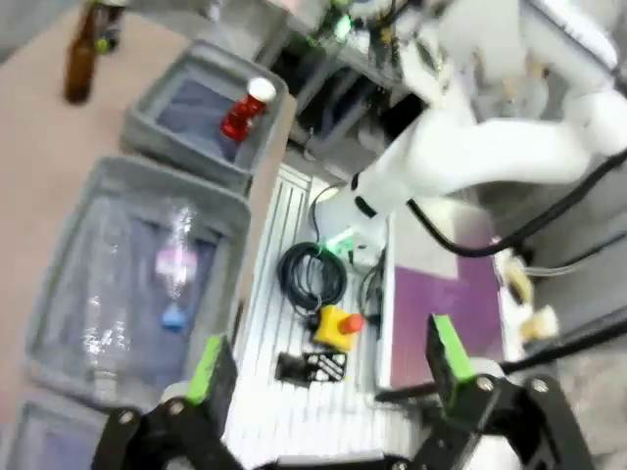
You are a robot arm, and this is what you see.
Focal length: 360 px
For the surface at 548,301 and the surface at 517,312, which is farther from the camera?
Between the surface at 548,301 and the surface at 517,312, the object deeper in the scene is the surface at 548,301.
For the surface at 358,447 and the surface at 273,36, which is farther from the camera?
Between the surface at 358,447 and the surface at 273,36, the object deeper in the scene is the surface at 273,36.
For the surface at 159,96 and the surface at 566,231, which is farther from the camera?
Between the surface at 159,96 and the surface at 566,231, the object deeper in the scene is the surface at 566,231.
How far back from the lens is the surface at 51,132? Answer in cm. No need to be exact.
From the viewpoint of this photo, the surface at 51,132 is 43cm away.
